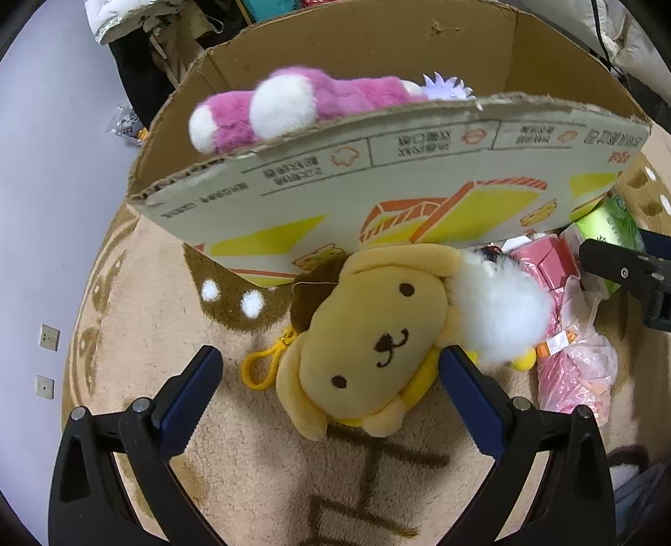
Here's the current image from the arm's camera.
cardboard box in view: Yes
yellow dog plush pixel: (369, 335)
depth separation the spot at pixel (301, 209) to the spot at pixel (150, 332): 84 millimeters
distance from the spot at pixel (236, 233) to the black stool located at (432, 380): No black stool visible
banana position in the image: Not found
